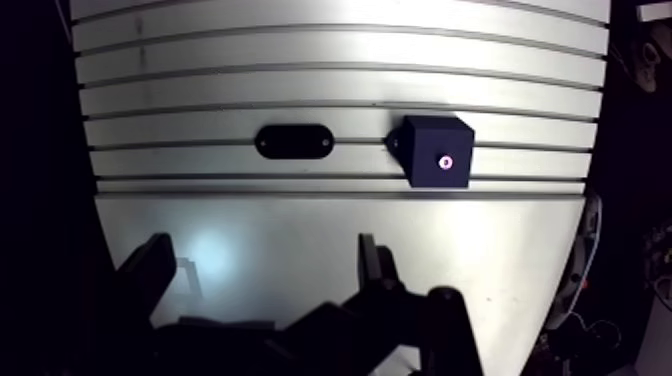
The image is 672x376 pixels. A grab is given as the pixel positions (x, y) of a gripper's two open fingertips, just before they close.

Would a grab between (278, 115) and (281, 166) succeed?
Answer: Yes

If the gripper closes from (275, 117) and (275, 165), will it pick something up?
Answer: Yes

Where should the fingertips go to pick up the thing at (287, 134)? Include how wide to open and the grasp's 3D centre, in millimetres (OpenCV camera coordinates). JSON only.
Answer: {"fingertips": [[281, 109], [281, 171]], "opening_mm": 84, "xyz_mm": [-67, -76, 501]}

